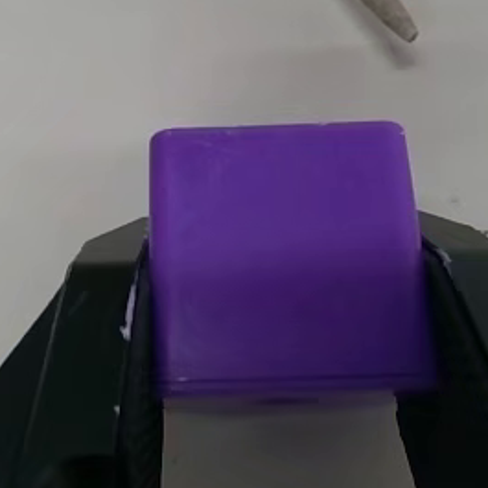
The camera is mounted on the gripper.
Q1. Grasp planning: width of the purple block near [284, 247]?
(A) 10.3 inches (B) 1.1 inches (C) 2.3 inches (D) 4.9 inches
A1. (B) 1.1 inches

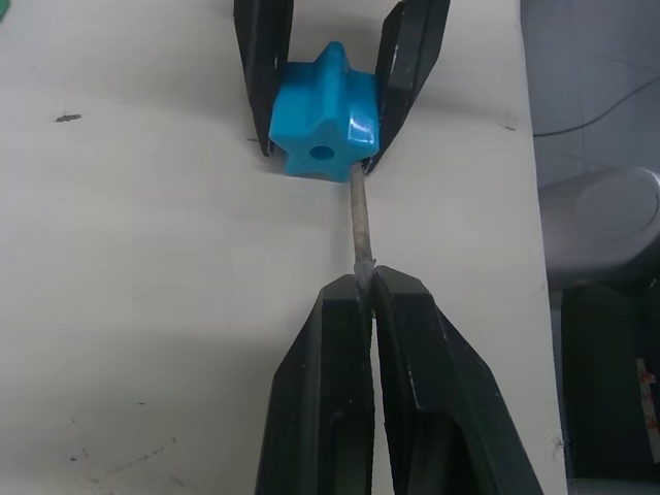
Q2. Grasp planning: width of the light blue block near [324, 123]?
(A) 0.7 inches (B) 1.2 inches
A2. (B) 1.2 inches

